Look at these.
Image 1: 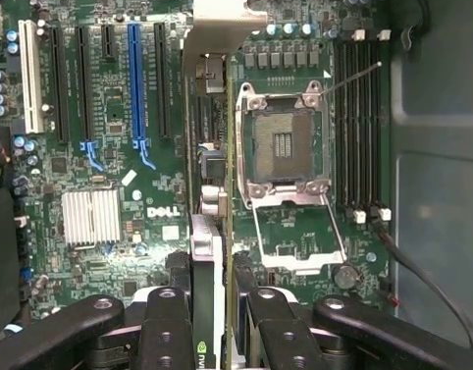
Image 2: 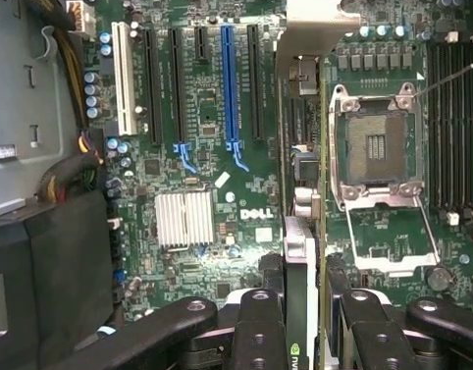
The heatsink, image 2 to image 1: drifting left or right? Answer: left
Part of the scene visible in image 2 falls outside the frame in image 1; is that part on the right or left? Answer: left
